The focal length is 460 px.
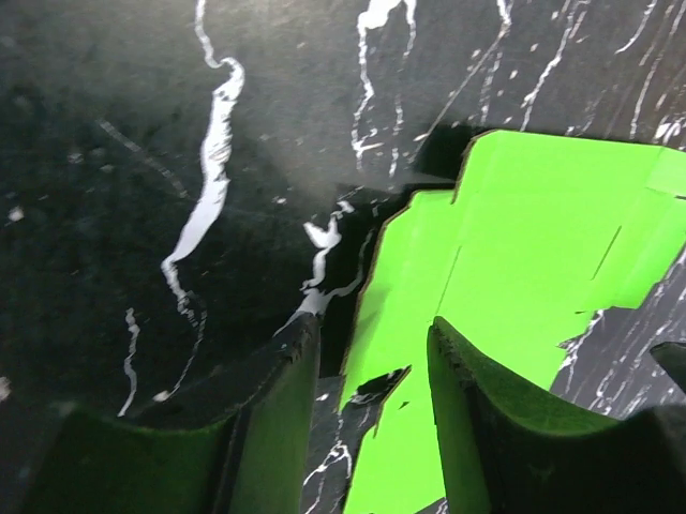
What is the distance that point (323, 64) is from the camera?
110 millimetres

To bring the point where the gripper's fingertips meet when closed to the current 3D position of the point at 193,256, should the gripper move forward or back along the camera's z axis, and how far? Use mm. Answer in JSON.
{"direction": "back", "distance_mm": 31}

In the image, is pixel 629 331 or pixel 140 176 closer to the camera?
pixel 140 176

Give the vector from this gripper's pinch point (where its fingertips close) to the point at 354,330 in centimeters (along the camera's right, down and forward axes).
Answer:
(-0.5, 0.6, 1.3)

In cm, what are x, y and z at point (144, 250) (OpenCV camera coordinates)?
(-4.6, -0.2, 11.1)

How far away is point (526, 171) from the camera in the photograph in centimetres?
16.9

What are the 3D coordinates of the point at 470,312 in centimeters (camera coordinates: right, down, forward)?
(5.5, 2.4, 19.7)

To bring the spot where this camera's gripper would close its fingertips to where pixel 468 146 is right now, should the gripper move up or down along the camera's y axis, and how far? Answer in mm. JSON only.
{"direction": "up", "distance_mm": 55}

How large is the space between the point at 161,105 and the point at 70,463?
0.262 ft

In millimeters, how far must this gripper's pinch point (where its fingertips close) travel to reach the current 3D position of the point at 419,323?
40

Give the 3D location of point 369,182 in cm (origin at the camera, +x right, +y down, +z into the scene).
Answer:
(0.8, -2.2, 13.5)

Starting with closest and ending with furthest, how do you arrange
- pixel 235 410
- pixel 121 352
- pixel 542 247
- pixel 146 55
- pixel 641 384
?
pixel 235 410
pixel 146 55
pixel 121 352
pixel 542 247
pixel 641 384

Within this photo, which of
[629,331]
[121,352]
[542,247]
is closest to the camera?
[121,352]

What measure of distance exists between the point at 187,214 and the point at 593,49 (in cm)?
14.8

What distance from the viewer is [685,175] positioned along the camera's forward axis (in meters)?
0.25

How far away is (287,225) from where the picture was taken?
12.8 cm

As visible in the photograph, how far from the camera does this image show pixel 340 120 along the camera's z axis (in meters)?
0.12

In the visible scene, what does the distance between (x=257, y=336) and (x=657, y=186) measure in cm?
22.2

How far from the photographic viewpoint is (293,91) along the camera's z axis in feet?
0.36

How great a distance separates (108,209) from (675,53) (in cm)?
22.3

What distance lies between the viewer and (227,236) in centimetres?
12.0

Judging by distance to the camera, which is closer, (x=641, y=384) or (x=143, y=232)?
(x=143, y=232)

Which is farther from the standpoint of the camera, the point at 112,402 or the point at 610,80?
the point at 610,80

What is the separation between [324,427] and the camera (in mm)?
186

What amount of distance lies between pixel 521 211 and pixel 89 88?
0.15 m

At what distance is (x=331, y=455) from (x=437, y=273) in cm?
9.3

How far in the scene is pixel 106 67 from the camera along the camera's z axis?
0.293 ft
